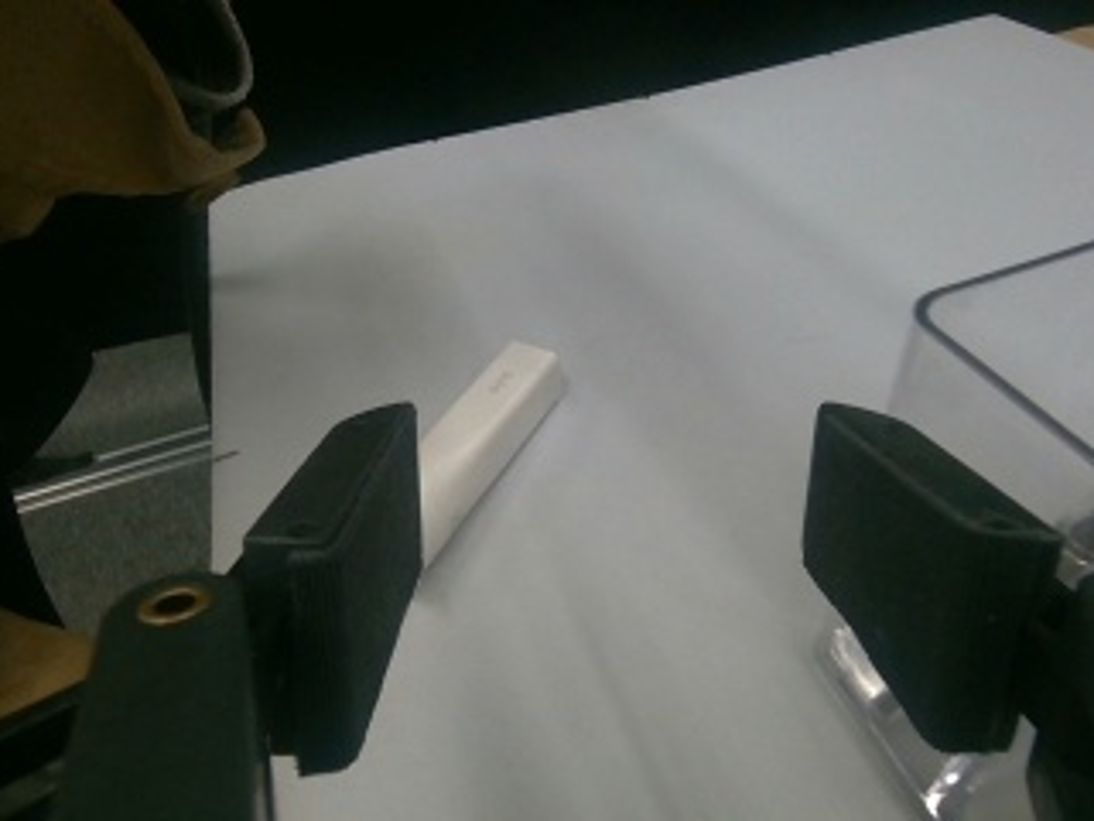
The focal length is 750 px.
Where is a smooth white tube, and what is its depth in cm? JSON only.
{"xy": [483, 429], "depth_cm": 21.8}
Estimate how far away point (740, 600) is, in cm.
19.4
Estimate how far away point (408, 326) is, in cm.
29.4
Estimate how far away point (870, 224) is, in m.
0.317
